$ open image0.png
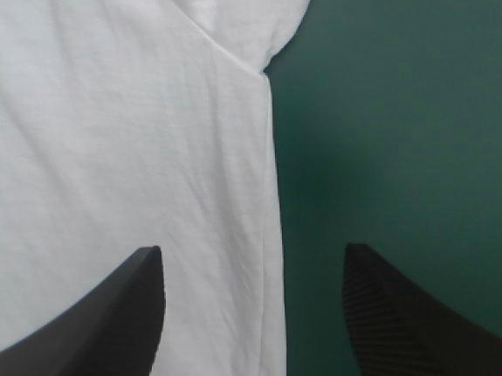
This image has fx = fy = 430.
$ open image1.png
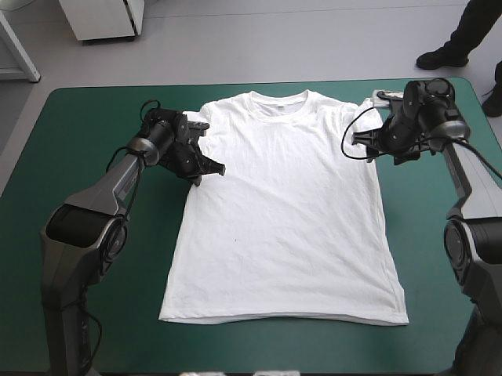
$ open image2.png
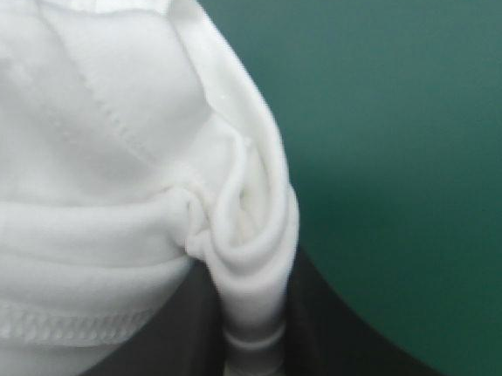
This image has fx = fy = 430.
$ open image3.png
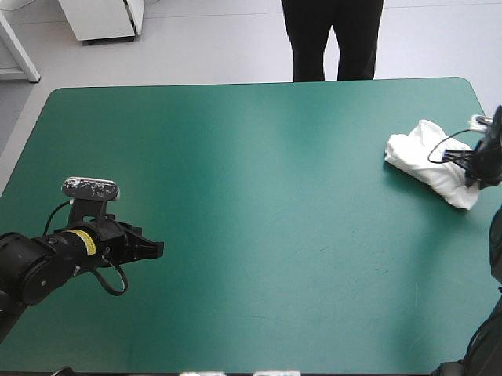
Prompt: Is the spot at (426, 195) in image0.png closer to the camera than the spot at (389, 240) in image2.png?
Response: No.

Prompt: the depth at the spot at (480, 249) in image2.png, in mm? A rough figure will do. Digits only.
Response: 158

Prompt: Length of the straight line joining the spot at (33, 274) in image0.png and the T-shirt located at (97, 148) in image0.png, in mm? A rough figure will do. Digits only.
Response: 70

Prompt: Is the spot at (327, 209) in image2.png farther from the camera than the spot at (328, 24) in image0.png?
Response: No.

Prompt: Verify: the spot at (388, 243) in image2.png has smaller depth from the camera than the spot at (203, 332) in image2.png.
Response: No.

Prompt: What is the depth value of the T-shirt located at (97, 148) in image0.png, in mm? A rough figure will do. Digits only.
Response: 200

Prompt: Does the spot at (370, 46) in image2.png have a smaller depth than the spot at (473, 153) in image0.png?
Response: Yes.

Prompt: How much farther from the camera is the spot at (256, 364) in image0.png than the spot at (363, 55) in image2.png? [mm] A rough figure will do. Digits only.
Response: 81

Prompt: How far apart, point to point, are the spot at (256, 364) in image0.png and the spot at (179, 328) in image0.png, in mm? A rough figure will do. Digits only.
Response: 42

